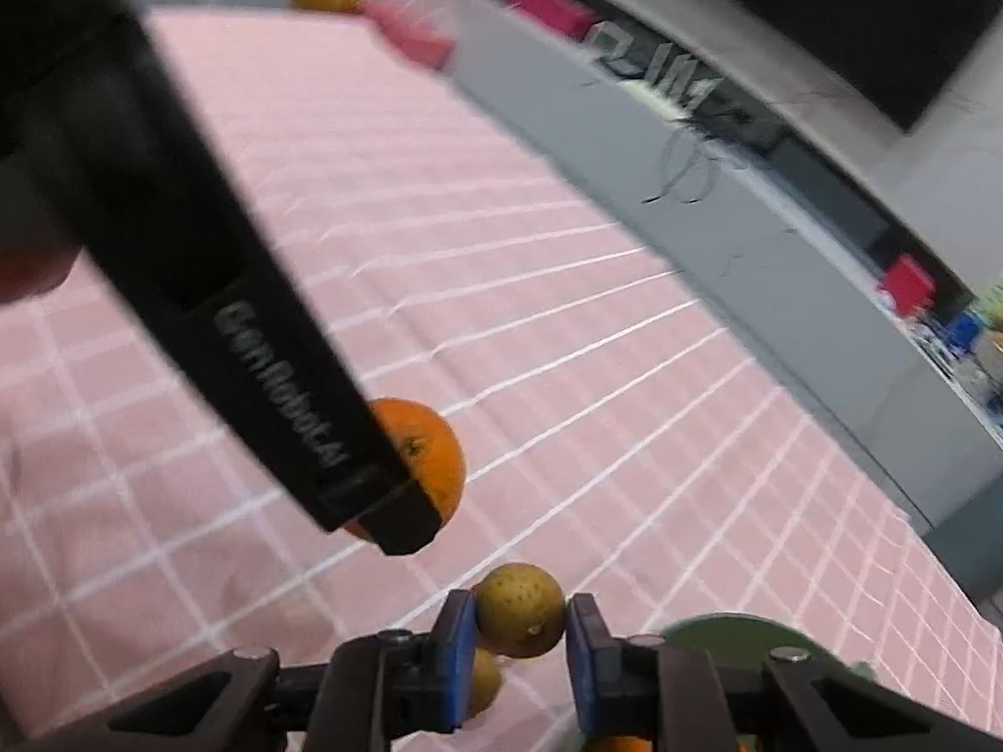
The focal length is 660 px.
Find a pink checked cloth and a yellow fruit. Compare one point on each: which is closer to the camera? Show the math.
Pink checked cloth: at (109, 541), depth ≈ 22.4 cm
Yellow fruit: at (520, 604), depth ≈ 14.6 cm
Comparison: 14.6 < 22.4
Closer to the camera: yellow fruit
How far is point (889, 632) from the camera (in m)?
0.43
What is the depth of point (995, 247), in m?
1.41
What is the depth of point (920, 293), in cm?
150.2
